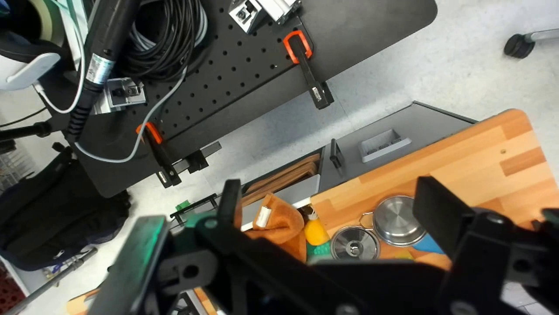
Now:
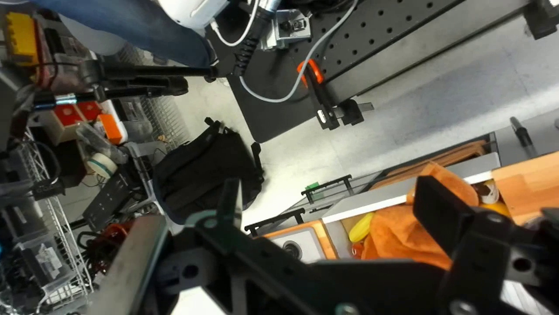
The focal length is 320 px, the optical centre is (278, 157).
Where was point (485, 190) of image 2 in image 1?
[309, 210]
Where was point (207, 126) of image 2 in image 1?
[56, 153]
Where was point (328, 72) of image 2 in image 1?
[166, 133]
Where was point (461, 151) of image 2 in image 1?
[299, 168]
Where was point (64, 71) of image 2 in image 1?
out of view
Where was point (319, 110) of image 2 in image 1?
[159, 171]
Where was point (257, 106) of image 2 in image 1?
[100, 161]
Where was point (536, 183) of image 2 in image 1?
[338, 204]
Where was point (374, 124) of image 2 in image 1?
[233, 142]
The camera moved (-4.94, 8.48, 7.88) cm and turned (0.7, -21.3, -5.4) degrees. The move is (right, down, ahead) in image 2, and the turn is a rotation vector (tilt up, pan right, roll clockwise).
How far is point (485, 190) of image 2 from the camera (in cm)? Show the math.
Same point in image 1: (309, 210)
Lens distortion: small
With the camera's turn undone = (309, 210) rotated by (-0.7, 21.3, 5.4) degrees = (434, 229)
Parallax in x = 434 - 485 = -51 px
Pixels from centre = 434 - 278 = 156 px
Depth = (focal length × move right - pixels from centre × move ahead) / parallax = (320 × (-4.94) - 156 × 7.88) / (-51) = (-1580.8 - 1229.28) / (-51) = -2810.08 / (-51) = 55.1 cm
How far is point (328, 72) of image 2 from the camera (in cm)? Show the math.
Same point in image 1: (166, 133)
Lens distortion: small
With the camera's turn undone = (166, 133) rotated by (-0.7, 21.3, 5.4) degrees = (291, 134)
Parallax in y = 134 - 72 = 62 px
Pixels from centre = 134 - 157 = -23 px
Depth = (focal length × move down - pixels from centre × move ahead) / parallax = (320 × 8.48 - (-23) × 7.88) / 62 = (2713.6 - (-181.24)) / 62 = 2894.84 / 62 = 46.7 cm
